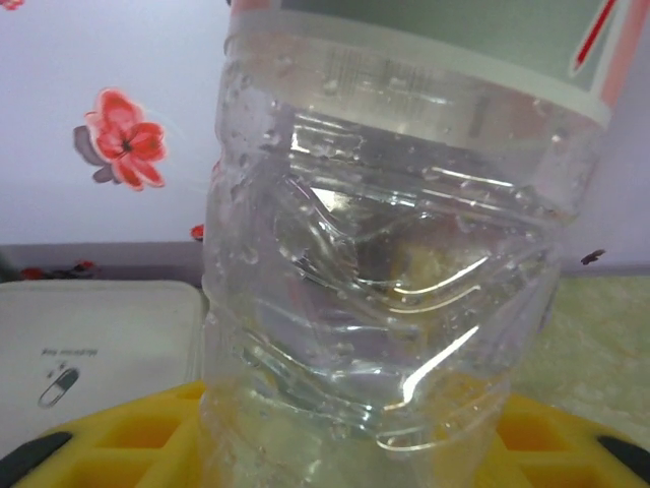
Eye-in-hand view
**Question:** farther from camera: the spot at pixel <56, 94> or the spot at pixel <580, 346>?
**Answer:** The spot at pixel <580, 346>

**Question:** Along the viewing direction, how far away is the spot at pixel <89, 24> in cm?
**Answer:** About 31.3 centimeters

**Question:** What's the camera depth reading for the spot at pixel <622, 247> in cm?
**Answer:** About 65.9 centimeters

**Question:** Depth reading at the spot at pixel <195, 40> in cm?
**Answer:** About 33.2 centimeters

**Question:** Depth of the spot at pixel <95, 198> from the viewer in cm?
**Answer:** About 44.6 centimeters

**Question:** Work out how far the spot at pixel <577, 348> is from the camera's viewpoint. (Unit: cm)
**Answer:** About 58.1 centimeters

